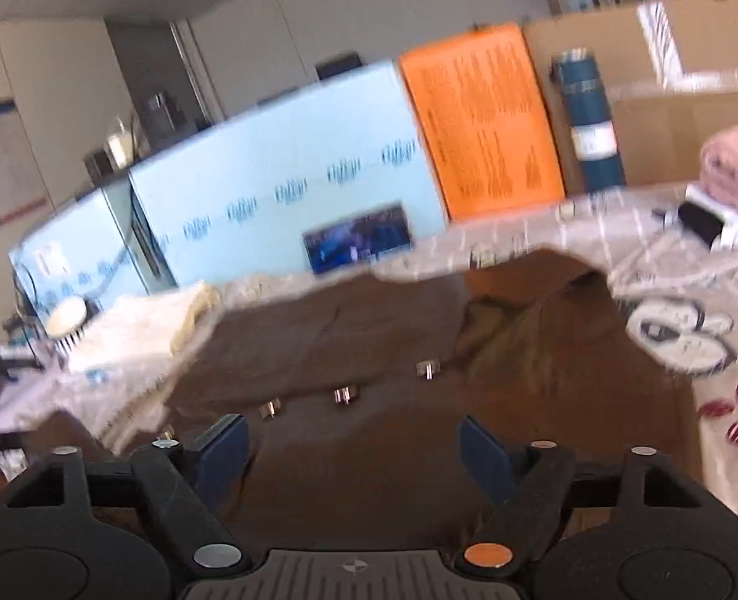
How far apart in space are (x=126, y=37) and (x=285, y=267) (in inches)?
147.61

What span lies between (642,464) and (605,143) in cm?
59.2

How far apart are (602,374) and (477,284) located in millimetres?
188

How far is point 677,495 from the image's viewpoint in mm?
66

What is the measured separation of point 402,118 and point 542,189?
24.3cm

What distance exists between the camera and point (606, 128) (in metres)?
0.534

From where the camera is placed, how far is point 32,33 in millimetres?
2133

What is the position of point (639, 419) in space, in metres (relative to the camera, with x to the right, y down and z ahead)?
(0.159, 0.068, 0.229)

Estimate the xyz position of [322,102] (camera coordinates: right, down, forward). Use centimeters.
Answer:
(-6.7, -29.6, 64.2)

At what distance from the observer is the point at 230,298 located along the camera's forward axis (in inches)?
27.58

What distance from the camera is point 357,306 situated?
1.659 ft

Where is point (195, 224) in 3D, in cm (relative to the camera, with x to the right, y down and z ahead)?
(-28.8, -12.7, 72.0)

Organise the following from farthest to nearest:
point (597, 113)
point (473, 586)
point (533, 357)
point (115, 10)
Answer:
1. point (115, 10)
2. point (597, 113)
3. point (533, 357)
4. point (473, 586)

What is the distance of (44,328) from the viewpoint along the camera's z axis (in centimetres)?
92.3

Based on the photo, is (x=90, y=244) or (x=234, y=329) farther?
(x=90, y=244)

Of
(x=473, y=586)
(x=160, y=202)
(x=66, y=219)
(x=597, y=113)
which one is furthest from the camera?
(x=66, y=219)

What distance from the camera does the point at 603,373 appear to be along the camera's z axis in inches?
10.93

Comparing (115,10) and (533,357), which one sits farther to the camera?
(115,10)

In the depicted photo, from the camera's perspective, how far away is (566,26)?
1.785 feet

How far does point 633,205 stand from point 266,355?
0.494 m

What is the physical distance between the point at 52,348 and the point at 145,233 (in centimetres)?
40.6

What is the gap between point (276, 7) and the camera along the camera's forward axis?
365.2cm

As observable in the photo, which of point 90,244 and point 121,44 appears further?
point 121,44
